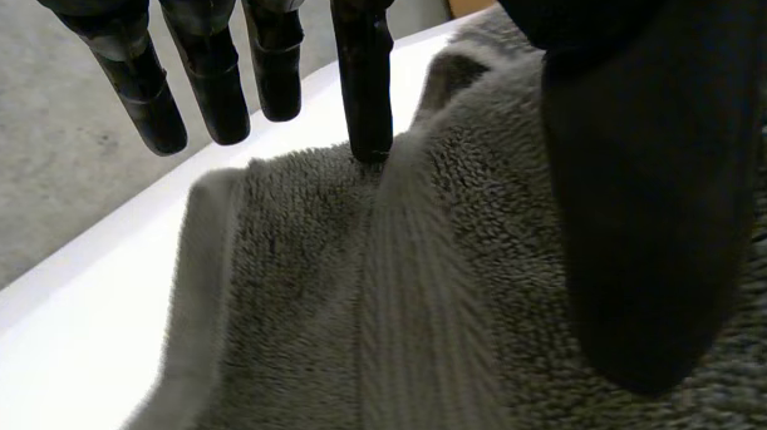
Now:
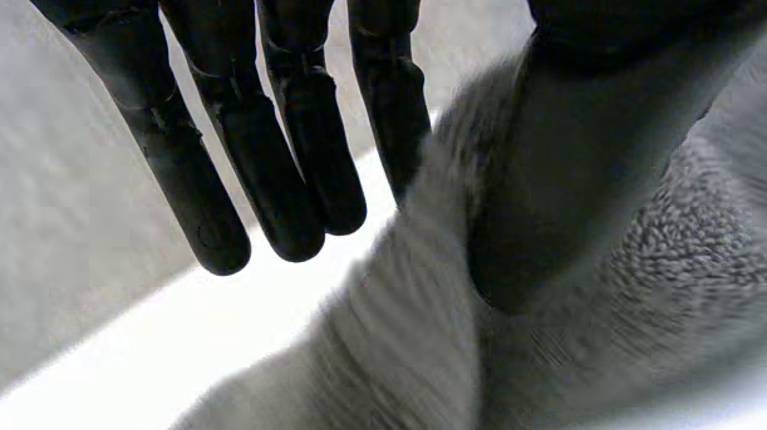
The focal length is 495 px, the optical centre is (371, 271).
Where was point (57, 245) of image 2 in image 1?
out of view
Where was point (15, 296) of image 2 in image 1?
out of view
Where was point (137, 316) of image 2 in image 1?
out of view
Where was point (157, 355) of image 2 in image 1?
out of view
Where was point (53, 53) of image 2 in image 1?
out of view
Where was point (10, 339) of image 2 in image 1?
out of view
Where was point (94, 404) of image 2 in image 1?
out of view
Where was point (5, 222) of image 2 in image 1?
out of view
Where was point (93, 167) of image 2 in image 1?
out of view
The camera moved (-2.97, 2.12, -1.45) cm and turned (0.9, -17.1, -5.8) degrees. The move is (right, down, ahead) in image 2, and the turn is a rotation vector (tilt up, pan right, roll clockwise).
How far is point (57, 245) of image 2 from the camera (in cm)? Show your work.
Same point in image 1: out of view, so can't triangulate
Depth ≈ 52.1 cm
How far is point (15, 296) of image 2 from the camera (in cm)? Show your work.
Same point in image 1: out of view, so can't triangulate
Depth ≈ 50.2 cm
